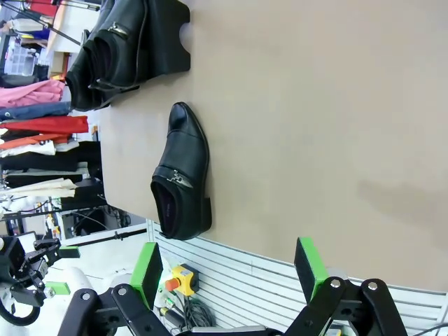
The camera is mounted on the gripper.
Before the grasp: does the black shoe at column 178, row 185 fit within a 5 cm grip aperture?
a. No
b. Yes
a
Report the longest visible dimension of the black shoe at column 178, row 185.
a. 58.9 cm
b. 27.3 cm
b
How far from the camera would you say the black shoe at column 178, row 185 is?
a. 95.6 cm
b. 45.5 cm
c. 200.6 cm
b
